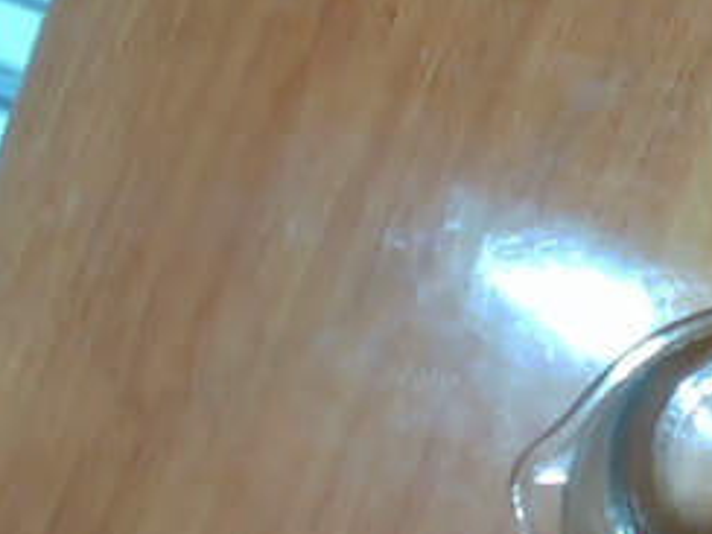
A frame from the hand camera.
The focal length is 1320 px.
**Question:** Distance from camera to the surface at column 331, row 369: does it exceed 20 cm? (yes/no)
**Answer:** yes

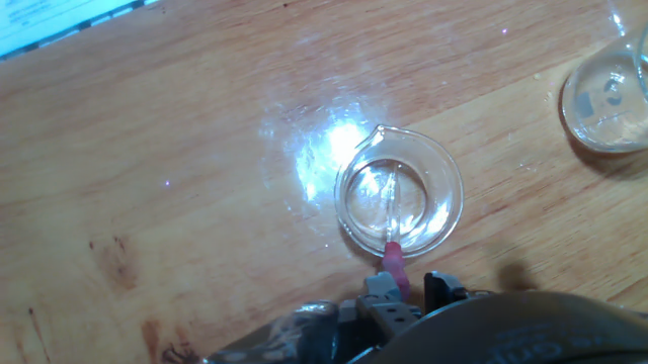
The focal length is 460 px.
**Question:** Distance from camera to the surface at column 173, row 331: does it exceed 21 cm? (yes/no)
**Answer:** yes

